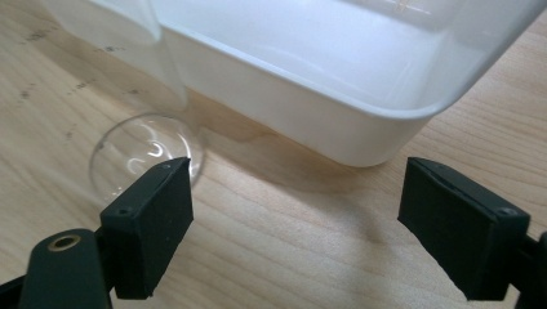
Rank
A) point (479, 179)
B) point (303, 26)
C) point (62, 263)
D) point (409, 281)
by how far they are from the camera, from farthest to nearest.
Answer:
point (303, 26) → point (479, 179) → point (409, 281) → point (62, 263)

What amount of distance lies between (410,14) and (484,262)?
0.163 metres

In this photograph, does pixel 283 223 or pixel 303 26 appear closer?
pixel 283 223

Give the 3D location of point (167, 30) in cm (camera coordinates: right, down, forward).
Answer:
(-4.0, -4.6, 10.4)

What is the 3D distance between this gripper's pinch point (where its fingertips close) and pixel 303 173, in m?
0.018

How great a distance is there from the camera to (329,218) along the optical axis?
0.119 meters

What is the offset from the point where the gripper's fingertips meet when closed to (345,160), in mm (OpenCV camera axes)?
(21, -4, 3)

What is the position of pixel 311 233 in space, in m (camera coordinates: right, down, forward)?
(0.016, 0.033, 0.116)

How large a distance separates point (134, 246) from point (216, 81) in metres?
0.077

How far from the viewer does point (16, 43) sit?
180 mm

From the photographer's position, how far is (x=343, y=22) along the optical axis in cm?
17.7

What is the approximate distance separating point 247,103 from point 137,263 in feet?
0.253

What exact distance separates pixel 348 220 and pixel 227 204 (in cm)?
5.2

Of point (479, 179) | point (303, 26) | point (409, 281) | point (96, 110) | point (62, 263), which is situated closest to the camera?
point (62, 263)

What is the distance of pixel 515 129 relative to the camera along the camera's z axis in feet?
0.456

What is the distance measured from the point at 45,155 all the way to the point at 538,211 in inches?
8.97

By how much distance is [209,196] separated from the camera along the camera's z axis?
12.5 centimetres

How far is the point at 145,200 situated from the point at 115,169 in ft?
0.271

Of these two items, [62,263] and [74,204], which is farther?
[74,204]

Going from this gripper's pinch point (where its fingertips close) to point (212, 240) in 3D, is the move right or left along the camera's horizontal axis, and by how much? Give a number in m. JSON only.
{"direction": "left", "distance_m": 0.034}

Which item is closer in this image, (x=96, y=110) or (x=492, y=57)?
(x=492, y=57)

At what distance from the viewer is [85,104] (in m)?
0.153

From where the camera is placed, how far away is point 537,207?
12.0 cm

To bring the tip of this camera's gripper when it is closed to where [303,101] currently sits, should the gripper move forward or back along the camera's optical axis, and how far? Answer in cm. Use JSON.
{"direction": "back", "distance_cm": 1.9}

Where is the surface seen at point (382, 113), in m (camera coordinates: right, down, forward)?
(0.030, -0.011, 0.078)

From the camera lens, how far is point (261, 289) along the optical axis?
0.106 m

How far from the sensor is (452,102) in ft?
0.257
